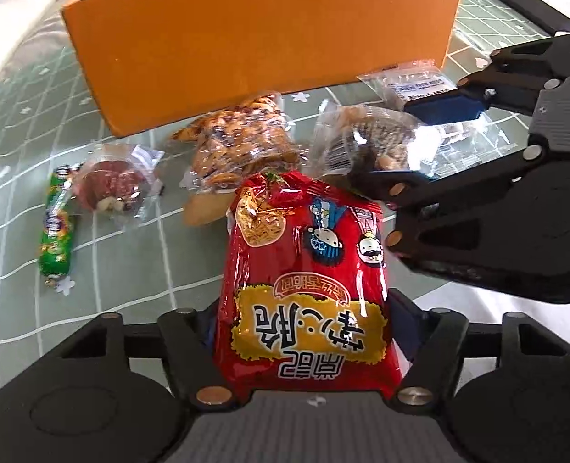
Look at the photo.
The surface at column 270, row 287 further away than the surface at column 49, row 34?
No.

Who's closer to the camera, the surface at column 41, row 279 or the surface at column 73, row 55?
The surface at column 41, row 279.

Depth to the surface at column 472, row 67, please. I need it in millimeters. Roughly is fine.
261mm.

